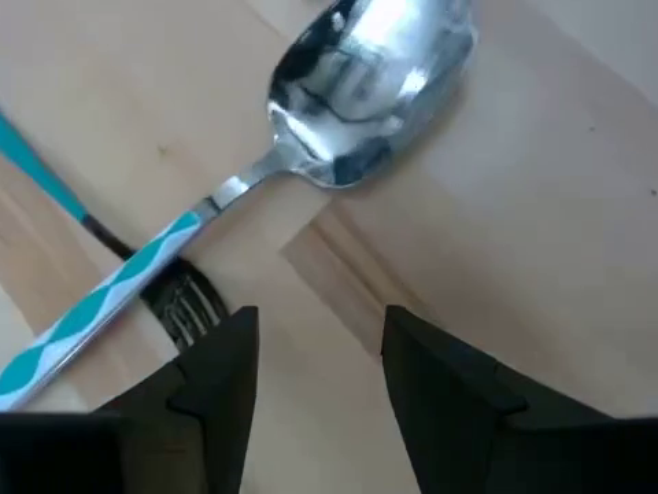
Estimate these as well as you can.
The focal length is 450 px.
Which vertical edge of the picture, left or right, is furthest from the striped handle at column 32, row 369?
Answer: right
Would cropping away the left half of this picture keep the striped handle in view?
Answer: no
